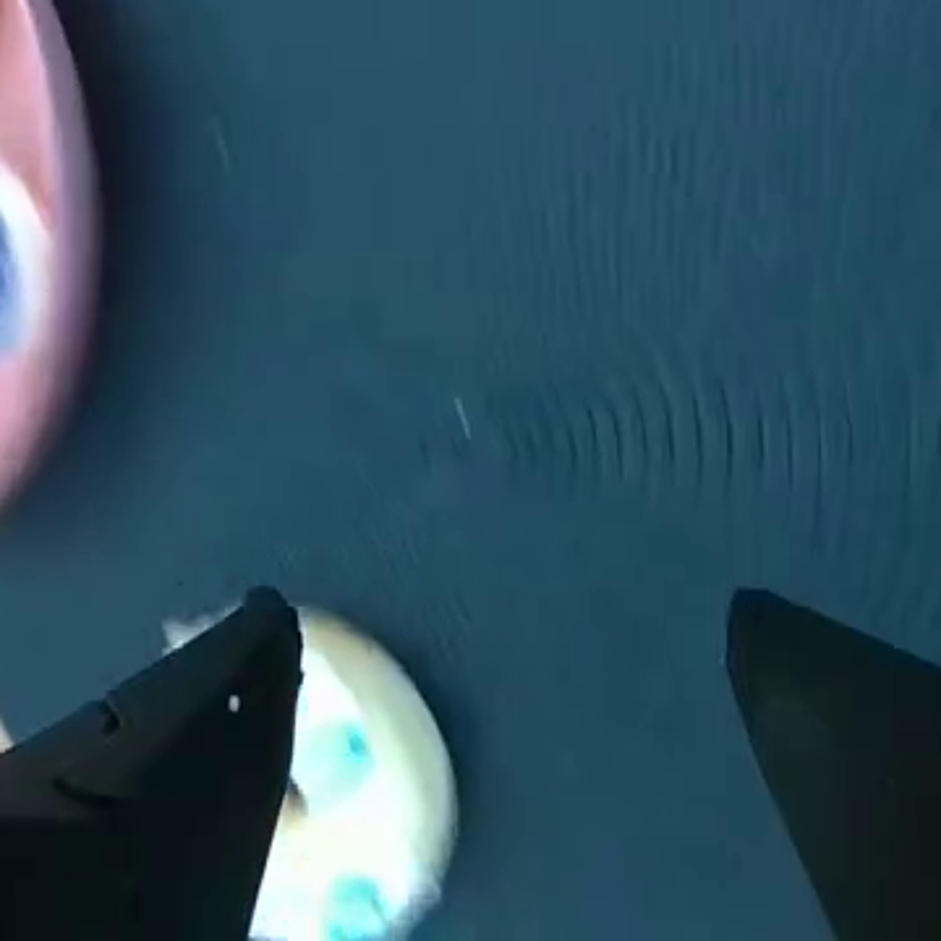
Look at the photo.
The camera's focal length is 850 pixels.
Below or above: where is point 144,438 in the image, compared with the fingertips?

In the image, point 144,438 is above the fingertips.

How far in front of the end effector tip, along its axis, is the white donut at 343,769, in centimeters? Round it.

Estimated 6 centimeters.

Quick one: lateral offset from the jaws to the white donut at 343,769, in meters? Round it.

Should be 0.03 meters to the left.

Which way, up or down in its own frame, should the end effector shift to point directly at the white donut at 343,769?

The gripper should go down.

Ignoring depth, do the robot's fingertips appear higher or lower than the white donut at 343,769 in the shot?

The robot's fingertips are higher in the shot.

